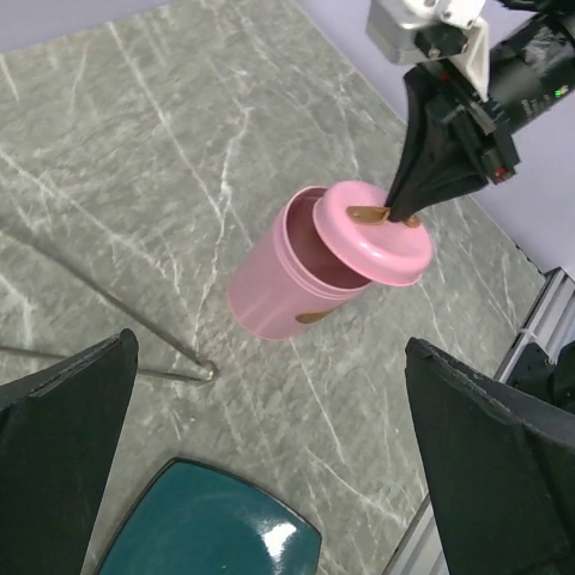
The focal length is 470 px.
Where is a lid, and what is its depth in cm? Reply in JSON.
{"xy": [389, 252], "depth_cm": 36.5}
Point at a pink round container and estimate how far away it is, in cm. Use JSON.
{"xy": [318, 258], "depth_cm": 39.7}
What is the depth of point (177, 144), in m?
0.582
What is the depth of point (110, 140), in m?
0.544
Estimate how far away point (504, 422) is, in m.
0.082
